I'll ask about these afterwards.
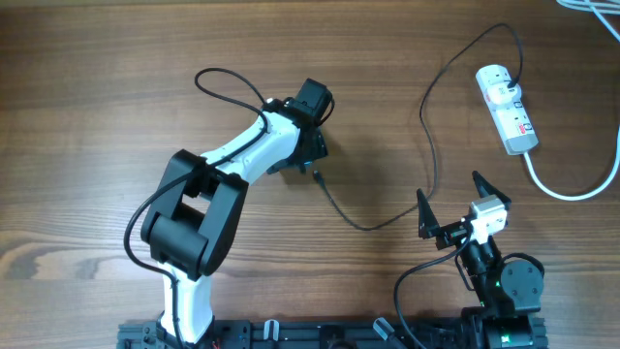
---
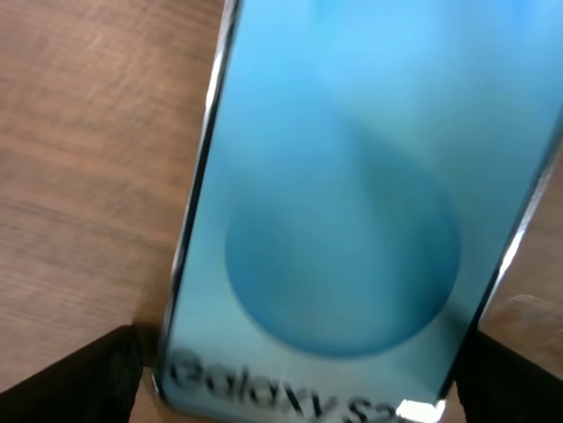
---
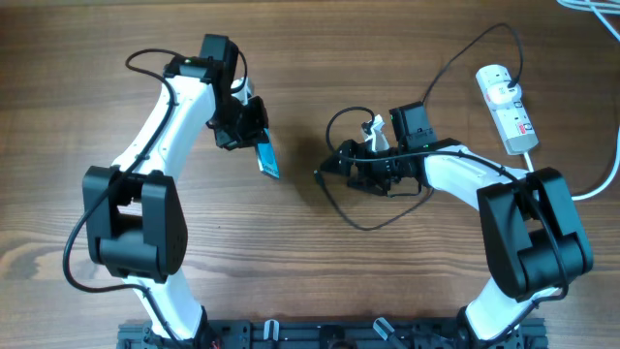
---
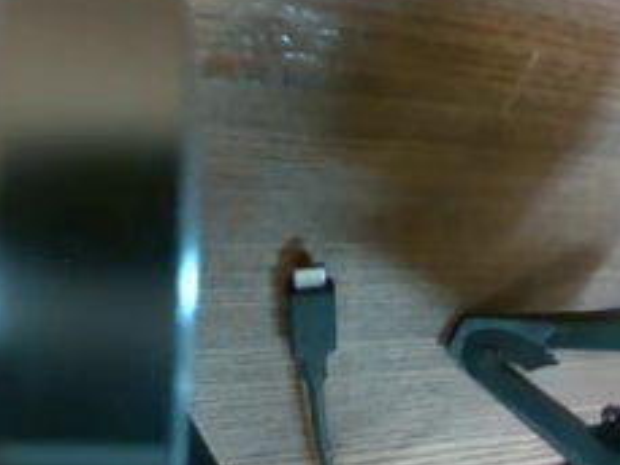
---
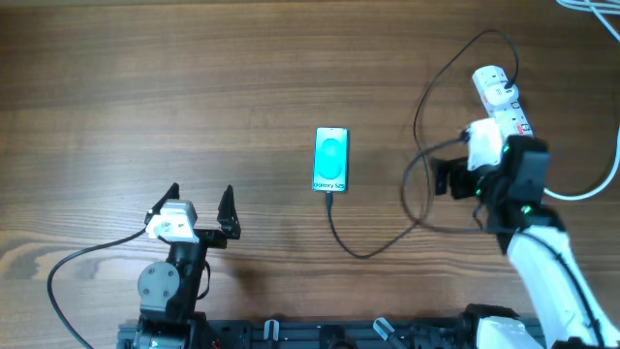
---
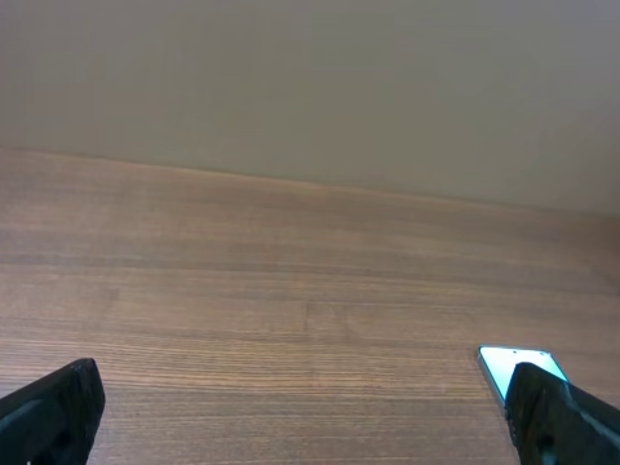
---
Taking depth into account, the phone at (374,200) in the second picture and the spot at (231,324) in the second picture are 0.042 m apart.
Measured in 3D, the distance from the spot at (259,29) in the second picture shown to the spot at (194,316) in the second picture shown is 0.061 m.
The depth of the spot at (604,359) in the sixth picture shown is 0.388 m.
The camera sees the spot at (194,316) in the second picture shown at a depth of 0.086 m.
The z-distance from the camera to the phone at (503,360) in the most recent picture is 0.353 m.
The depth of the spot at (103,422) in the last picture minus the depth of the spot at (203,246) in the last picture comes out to -0.186 m.
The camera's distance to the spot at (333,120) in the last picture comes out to 0.593 m.
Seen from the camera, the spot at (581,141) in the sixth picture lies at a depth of 0.650 m.
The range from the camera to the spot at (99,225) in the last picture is 0.445 m.
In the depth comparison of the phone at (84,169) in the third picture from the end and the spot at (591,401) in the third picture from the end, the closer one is the phone at (84,169) in the third picture from the end.
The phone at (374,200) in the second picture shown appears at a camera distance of 0.078 m.
